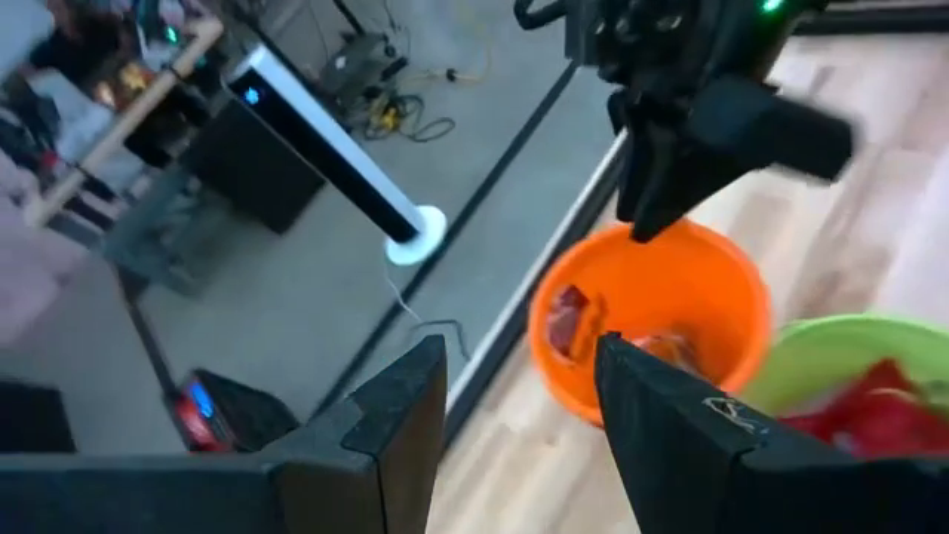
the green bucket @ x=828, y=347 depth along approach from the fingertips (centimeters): 19.1
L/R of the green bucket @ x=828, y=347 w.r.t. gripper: right
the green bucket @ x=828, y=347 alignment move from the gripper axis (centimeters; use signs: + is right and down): (22.7, 10.4)
